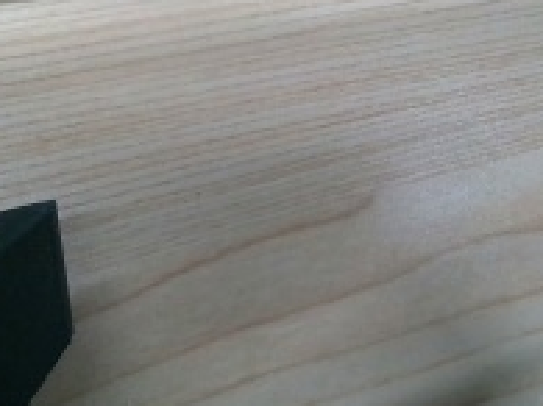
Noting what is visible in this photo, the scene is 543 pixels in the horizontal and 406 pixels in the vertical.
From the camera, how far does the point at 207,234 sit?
119 mm

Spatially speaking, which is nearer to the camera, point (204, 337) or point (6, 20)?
point (204, 337)

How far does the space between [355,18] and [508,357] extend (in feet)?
0.30

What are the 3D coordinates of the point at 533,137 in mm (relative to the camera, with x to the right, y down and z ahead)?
(67, -17, 152)

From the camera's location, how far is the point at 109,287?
110 millimetres

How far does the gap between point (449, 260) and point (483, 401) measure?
0.03m

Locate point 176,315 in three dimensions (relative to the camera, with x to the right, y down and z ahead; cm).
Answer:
(-1.7, 2.0, 11.0)

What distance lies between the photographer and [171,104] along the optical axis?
0.432 feet

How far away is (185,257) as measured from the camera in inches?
4.56

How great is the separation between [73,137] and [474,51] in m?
0.11

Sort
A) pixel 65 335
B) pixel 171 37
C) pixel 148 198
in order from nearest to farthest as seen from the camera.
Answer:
1. pixel 65 335
2. pixel 148 198
3. pixel 171 37

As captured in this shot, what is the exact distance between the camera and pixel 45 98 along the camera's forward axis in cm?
12.5

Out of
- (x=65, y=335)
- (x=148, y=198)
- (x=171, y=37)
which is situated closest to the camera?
(x=65, y=335)

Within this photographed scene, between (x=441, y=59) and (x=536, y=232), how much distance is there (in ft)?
0.17

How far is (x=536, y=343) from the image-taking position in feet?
0.40

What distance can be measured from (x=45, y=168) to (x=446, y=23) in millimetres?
112

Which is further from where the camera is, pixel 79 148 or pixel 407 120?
pixel 407 120

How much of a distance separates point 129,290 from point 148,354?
0.48 inches

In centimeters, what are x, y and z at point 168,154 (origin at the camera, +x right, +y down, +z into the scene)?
(-2.1, -1.0, 12.6)

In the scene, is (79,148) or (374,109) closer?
(79,148)

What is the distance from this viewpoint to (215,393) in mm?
105

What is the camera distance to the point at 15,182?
0.12 m

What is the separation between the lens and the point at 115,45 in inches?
5.34
